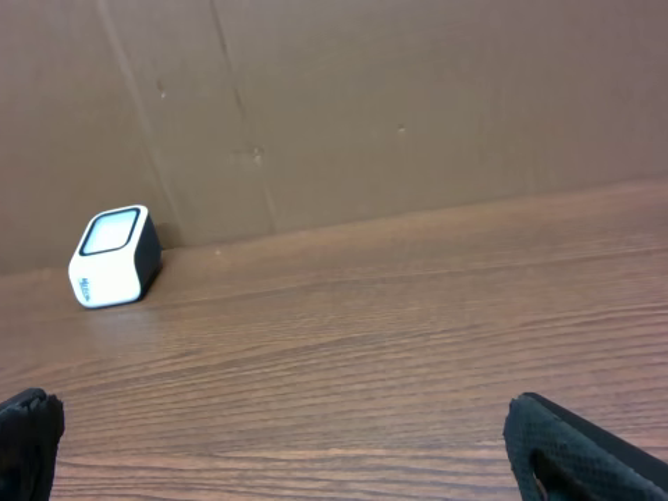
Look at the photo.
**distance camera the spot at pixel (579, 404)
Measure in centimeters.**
30.9 centimeters

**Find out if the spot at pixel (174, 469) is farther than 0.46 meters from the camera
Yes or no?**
no

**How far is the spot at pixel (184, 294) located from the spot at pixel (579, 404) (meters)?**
0.418 meters

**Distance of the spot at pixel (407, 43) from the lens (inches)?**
20.8 inches

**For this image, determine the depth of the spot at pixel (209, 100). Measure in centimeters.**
57.6 centimeters

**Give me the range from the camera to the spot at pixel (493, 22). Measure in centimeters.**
51.3 centimeters

